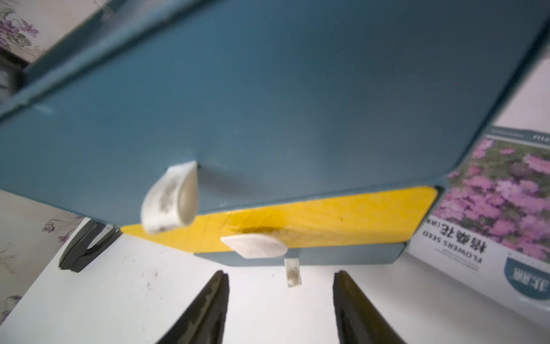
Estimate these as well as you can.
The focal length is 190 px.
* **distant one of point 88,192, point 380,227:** point 380,227
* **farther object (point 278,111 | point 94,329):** point 94,329
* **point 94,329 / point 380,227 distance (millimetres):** 395
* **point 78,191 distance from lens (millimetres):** 87
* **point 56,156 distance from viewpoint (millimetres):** 66
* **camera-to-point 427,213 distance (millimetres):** 93
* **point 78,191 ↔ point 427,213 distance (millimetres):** 162
